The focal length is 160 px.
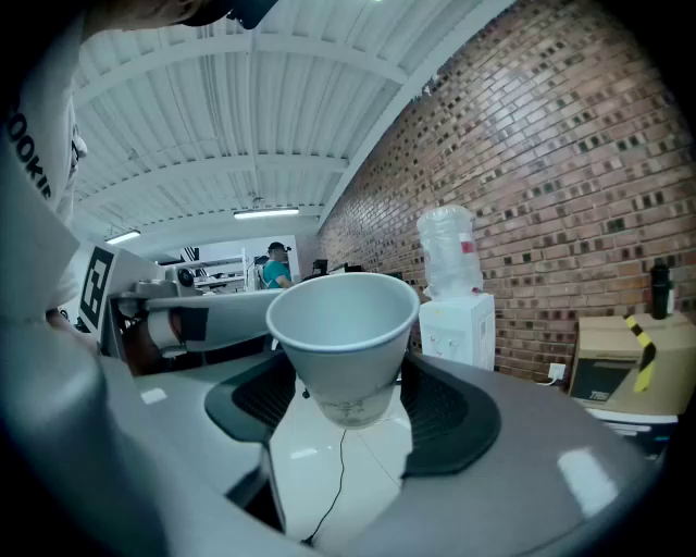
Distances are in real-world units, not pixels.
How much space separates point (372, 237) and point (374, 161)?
2.790ft

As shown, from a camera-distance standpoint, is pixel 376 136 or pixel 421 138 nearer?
pixel 421 138

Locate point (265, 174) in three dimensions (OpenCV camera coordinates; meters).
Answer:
(-1.303, -1.576, 2.174)

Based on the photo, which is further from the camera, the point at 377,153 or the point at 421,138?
the point at 377,153

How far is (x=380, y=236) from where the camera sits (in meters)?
1.711

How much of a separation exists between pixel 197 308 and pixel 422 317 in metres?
0.876

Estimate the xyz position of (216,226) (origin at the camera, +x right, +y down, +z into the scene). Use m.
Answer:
(-2.836, -1.040, 2.890)

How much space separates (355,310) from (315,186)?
3251mm

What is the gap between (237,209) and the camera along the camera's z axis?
286.4 centimetres

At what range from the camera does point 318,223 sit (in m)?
3.904

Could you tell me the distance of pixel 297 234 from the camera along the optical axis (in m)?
3.915

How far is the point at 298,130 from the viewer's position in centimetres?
152.1

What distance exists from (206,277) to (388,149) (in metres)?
3.607

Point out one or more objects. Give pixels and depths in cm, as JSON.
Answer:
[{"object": "paper cup", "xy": [343, 327], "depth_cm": 10.4}]

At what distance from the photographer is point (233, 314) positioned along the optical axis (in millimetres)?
75

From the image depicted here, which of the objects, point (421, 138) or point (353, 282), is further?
point (421, 138)

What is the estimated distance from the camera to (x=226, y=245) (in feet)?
11.364

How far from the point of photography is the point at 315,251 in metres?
4.128
